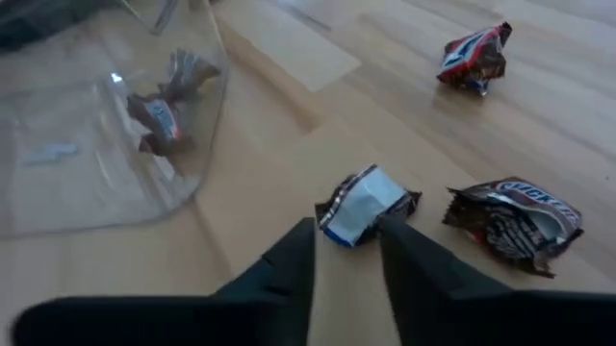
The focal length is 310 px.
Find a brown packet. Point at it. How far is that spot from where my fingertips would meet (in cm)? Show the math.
Where the fingertips would meet: pixel (341, 228), depth ≈ 10.9 cm
Brown packet: pixel (523, 222), depth ≈ 10.3 cm
Forward = object depth - fingertip depth = 10.3 - 10.9 = -0.6 cm
Right of the fingertips ≈ 6.0 cm
Down from the fingertips ≈ -0.3 cm
Total distance = √(forward² + right² + down²) = √((-0.6)² + 6.0² + (-0.3)²) = 6.0 cm
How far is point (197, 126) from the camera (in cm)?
20.1
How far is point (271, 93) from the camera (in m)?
0.206
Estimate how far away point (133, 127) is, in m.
0.213
